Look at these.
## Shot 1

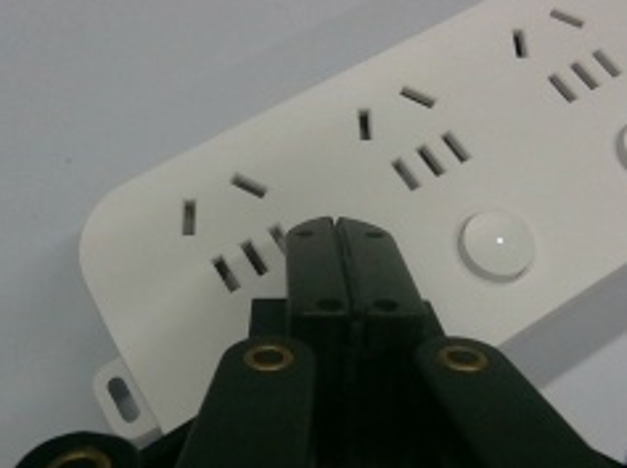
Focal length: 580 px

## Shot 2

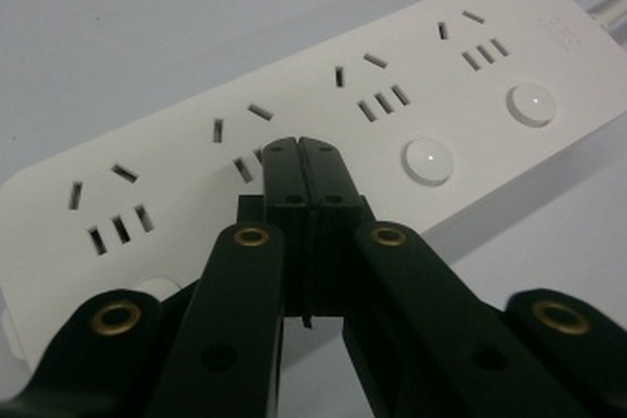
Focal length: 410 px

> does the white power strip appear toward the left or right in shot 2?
right
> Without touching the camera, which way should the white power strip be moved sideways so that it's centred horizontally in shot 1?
left
